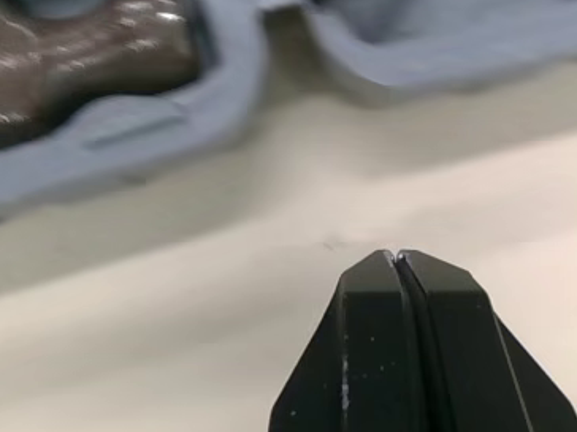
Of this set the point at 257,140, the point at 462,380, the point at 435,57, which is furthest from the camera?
the point at 257,140

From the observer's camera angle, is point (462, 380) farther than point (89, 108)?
No

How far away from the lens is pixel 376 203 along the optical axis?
11.2 cm

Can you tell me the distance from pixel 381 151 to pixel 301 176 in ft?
0.050

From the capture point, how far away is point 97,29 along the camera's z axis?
0.101m

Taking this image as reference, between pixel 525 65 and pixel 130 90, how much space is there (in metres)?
0.063

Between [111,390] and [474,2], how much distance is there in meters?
0.095

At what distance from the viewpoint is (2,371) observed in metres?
0.111

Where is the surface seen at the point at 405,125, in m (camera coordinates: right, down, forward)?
(0.022, -0.017, 0.114)

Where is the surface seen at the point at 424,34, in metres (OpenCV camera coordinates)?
(0.025, -0.033, 0.111)

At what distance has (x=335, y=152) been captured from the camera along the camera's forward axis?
114 millimetres

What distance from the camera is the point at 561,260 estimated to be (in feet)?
0.362

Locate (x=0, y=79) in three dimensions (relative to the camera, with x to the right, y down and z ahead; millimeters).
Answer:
(-44, -21, 99)

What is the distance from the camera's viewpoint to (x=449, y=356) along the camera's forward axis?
0.066 meters

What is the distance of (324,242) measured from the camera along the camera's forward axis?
11.2 centimetres

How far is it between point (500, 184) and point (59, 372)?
8.5cm

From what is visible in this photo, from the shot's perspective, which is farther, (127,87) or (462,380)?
(127,87)

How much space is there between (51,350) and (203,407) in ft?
0.092

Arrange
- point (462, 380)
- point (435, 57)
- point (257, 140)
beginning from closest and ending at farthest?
point (462, 380), point (435, 57), point (257, 140)

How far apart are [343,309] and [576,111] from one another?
71mm

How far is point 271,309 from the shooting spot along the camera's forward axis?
11.1cm

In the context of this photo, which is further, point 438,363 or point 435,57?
point 435,57

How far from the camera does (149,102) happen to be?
9.6 cm
